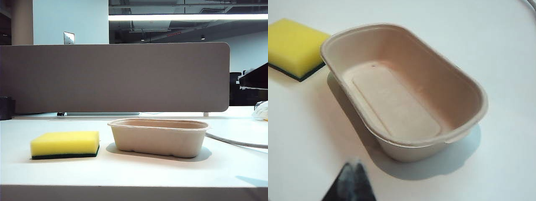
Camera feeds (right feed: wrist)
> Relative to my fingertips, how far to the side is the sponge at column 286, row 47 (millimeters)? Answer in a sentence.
With respect to the gripper tips, the lateral displacement of the sponge at column 286, row 47 is 110 mm to the left.
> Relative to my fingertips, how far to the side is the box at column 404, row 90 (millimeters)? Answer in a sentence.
With respect to the gripper tips, the lateral displacement of the box at column 404, row 90 is 37 mm to the right.
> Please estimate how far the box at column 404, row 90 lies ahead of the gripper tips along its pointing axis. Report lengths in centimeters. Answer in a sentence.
Along the gripper's pointing direction, the box at column 404, row 90 lies ahead of the fingertips by 18.9 cm.
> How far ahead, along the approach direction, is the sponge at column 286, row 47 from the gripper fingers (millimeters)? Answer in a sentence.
Ignoring sideways offset, the sponge at column 286, row 47 is ahead of the fingertips along the approach axis by 236 mm.
